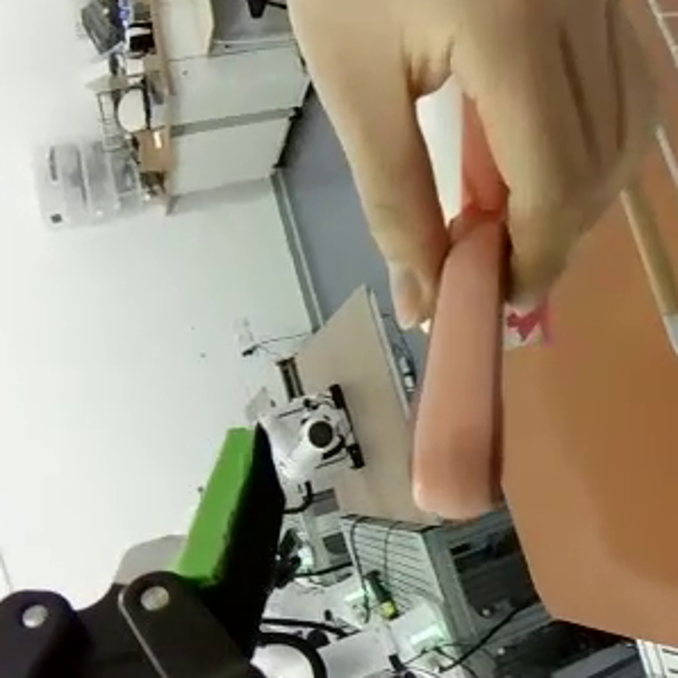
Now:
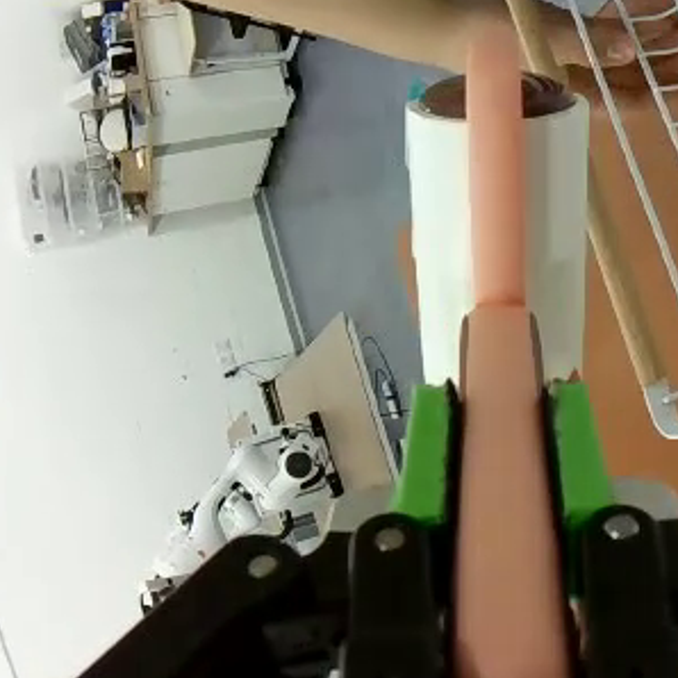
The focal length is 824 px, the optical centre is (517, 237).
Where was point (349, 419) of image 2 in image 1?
[369, 392]
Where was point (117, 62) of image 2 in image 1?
[135, 43]
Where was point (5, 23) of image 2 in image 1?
[22, 6]
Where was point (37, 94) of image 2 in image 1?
[54, 76]
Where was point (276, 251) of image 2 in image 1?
[293, 230]
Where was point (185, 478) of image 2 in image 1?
[202, 455]
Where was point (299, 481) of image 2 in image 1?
[320, 451]
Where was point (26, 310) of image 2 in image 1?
[44, 290]
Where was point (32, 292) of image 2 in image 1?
[51, 272]
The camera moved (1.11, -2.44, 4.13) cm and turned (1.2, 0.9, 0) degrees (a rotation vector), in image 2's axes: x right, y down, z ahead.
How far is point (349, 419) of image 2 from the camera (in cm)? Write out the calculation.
In image 1: (369, 392)
Lens distortion: small
With the camera's turn undone = (369, 392) rotated by (-1.2, -0.9, 0) degrees = (355, 410)
Parallax in y = 410 - 419 = -9 px, too small to triangulate
Estimated depth ≈ 206.0 cm
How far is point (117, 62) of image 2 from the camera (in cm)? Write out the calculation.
In image 1: (135, 43)
Lens distortion: too large to triangulate
Estimated depth ≈ 381.0 cm
